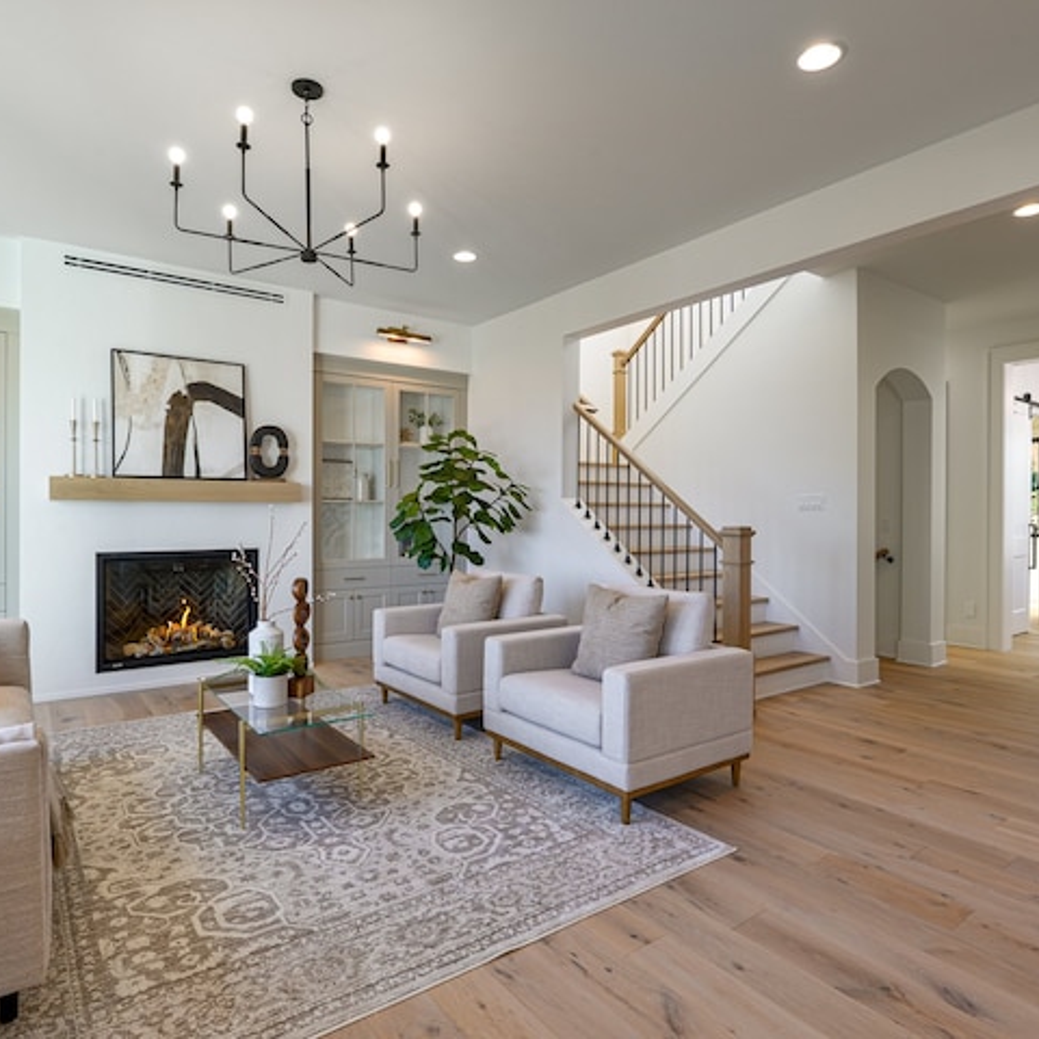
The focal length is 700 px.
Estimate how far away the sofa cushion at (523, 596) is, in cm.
437.9
